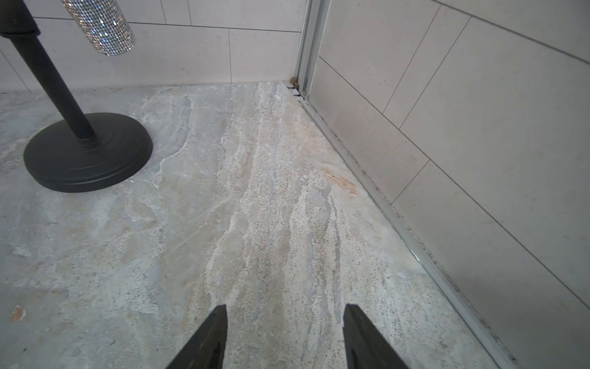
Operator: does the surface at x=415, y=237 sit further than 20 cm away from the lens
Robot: Yes.
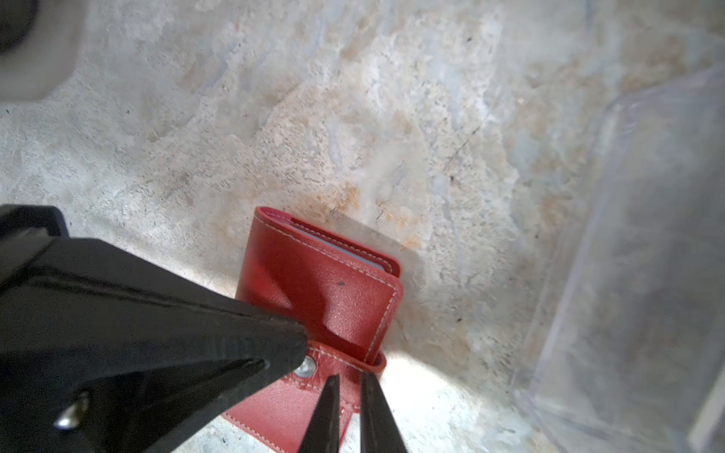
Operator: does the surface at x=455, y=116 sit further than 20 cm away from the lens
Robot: No.
